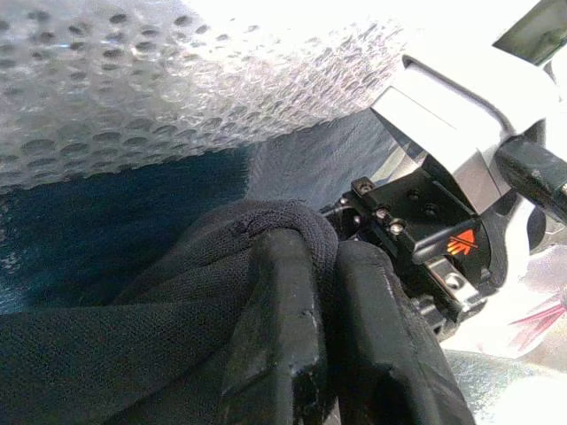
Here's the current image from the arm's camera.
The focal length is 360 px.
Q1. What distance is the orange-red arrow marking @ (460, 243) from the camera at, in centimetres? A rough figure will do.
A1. I'd say 12 cm.

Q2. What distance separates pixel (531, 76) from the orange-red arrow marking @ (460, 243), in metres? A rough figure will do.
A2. Around 0.06 m, point to point.

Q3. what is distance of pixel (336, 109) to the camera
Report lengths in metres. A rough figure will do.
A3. Maybe 0.23 m.

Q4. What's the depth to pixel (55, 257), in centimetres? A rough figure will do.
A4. Looks like 18 cm.

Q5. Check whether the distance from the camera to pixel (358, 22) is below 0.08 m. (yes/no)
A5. no

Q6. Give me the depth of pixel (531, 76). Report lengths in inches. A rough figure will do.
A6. About 3 in from the camera.

